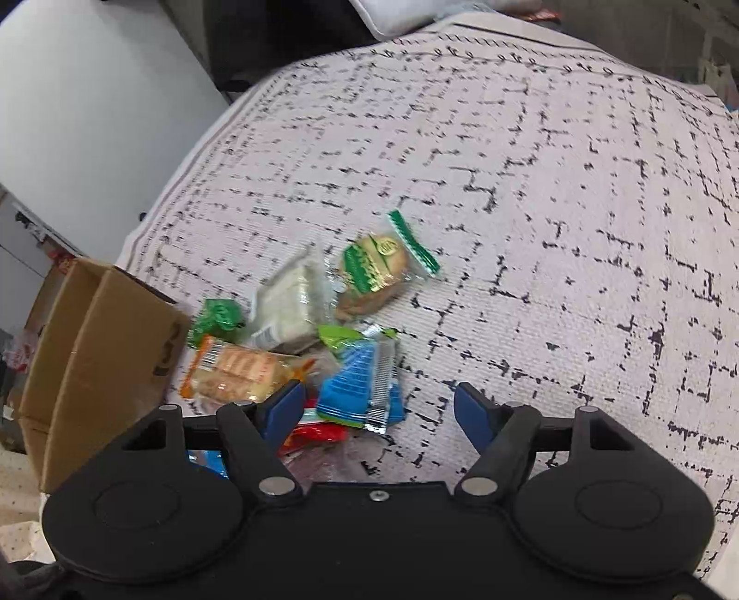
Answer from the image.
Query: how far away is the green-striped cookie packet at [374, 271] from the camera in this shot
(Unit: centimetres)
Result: about 20.9cm
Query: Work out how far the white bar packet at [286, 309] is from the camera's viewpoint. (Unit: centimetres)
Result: about 20.6cm
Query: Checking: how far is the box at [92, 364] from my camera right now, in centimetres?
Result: about 18.7cm
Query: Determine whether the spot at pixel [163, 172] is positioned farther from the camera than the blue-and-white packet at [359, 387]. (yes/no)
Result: yes
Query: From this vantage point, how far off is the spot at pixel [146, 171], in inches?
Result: about 42.9in
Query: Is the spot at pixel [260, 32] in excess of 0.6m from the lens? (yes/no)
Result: no
